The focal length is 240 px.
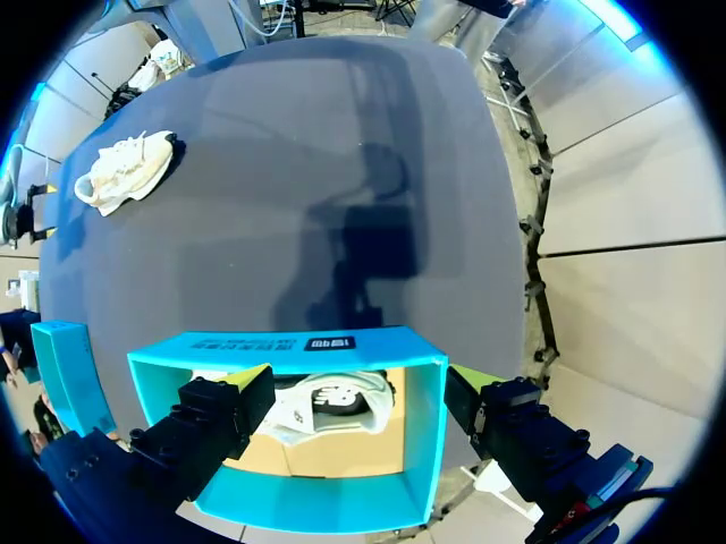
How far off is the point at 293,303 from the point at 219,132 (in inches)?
13.51

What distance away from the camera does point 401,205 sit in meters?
0.346

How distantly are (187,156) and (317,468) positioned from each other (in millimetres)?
618

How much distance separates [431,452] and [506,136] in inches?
68.73

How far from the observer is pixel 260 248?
0.329 m

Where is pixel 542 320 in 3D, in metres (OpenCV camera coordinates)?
(1.125, 0.264, 1.159)

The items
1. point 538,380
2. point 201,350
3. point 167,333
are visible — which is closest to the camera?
point 201,350

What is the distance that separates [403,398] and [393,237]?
250mm

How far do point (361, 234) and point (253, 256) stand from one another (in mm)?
162

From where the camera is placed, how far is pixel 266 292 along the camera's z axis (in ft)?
1.079

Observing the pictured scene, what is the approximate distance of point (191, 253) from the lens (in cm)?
31.9

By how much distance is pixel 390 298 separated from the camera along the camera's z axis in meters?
0.343

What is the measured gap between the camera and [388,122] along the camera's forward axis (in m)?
0.346

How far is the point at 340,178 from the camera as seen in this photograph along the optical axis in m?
0.339

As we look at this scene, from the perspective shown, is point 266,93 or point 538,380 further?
point 538,380

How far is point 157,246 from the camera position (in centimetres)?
31.2

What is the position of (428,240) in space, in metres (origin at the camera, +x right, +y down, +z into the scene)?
(0.101, -0.055, 0.349)

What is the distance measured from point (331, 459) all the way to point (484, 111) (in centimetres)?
73.8

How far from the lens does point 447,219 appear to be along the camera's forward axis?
1.155 ft

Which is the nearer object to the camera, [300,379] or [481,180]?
[300,379]

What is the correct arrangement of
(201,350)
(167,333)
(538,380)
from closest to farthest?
(201,350) < (167,333) < (538,380)

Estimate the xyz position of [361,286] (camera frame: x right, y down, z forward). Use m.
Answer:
(0.000, 0.012, 0.340)
